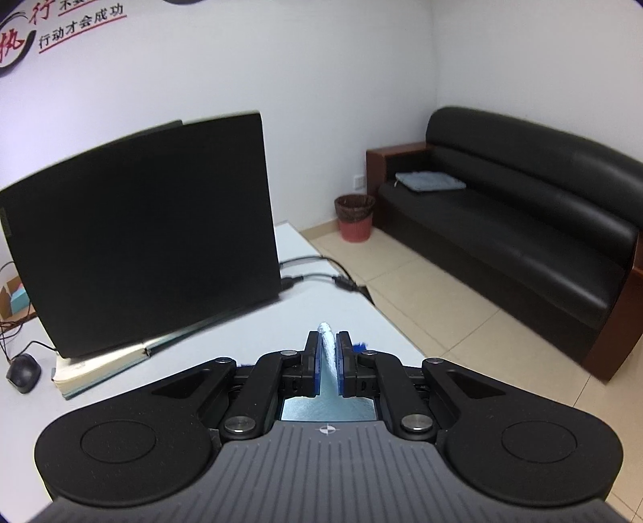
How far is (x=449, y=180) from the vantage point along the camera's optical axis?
5.677 ft

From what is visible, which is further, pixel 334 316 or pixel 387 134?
pixel 387 134

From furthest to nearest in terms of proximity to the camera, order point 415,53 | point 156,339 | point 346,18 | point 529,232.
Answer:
point 415,53 → point 346,18 → point 529,232 → point 156,339

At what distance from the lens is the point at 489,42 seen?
1348 millimetres

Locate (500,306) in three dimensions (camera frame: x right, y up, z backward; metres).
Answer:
(0.883, -0.212, -1.373)

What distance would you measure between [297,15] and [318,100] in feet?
1.836

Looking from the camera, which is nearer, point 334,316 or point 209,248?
point 209,248

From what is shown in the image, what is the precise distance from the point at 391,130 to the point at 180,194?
196.7 centimetres

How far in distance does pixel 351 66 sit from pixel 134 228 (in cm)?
179.5

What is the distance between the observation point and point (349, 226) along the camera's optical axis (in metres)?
1.924

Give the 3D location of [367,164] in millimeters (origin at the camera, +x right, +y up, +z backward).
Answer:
(254, 672, -1933)

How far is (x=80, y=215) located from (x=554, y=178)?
1793mm

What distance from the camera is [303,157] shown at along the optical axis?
1.721 meters

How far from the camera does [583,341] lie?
3.177ft

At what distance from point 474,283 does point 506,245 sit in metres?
0.347

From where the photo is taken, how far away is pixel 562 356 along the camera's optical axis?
1.057 meters

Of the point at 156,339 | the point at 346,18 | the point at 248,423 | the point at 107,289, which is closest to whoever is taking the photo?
the point at 248,423

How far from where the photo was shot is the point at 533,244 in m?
1.136

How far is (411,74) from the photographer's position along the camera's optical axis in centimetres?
176.7

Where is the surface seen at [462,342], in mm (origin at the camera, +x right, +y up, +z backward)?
(593, -345, -1227)

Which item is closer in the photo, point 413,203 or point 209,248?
point 209,248

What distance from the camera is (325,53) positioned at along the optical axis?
144.6 cm

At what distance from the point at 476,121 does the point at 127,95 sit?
198.3 centimetres
